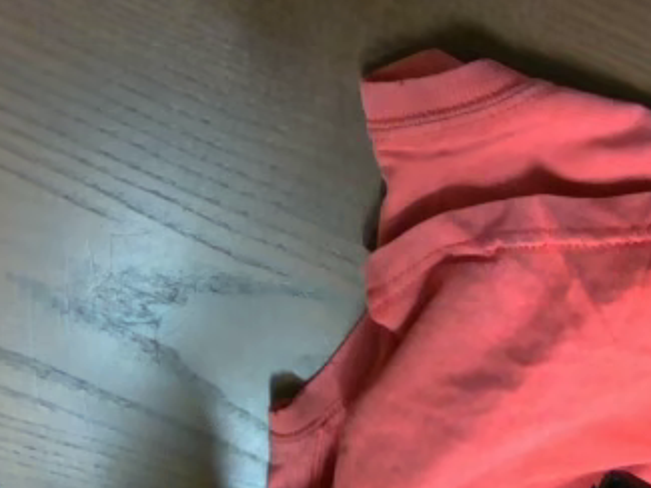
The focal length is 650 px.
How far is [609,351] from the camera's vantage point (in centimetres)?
25.2

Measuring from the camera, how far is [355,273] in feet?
0.870

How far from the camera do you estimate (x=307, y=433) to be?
11.11 inches

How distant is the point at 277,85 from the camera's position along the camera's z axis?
241 mm

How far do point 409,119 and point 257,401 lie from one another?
0.133m

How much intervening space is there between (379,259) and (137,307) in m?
0.100

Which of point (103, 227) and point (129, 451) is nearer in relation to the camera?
point (103, 227)

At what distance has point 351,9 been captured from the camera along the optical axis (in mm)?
236

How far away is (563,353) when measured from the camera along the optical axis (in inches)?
9.80

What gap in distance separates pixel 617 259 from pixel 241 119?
0.150 metres

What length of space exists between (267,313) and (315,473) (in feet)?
0.255

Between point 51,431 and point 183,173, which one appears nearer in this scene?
point 183,173

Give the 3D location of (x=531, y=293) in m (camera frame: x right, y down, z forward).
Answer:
(0.076, 0.019, 0.245)

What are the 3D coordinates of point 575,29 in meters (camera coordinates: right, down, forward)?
(0.091, -0.078, 0.245)

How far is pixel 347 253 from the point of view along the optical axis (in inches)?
10.33

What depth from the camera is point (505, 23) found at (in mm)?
242

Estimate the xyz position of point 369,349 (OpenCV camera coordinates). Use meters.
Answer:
(0.018, 0.044, 0.273)

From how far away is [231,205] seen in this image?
0.253 metres

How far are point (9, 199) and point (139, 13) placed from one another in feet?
0.282

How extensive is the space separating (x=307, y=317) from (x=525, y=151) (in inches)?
4.20

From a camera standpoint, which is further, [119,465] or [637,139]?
[119,465]
